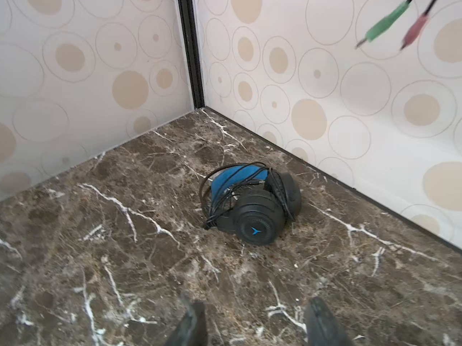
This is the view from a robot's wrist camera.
Query: How deep is the black headphones at pixel (253, 203) relative to the fingertips, in the gripper's pointing direction?
Result: 0.292 m
Query: Could you tell me how far to the left or right the black headphones at pixel (253, 203) is from the fingers?
Result: Left: 0.003 m
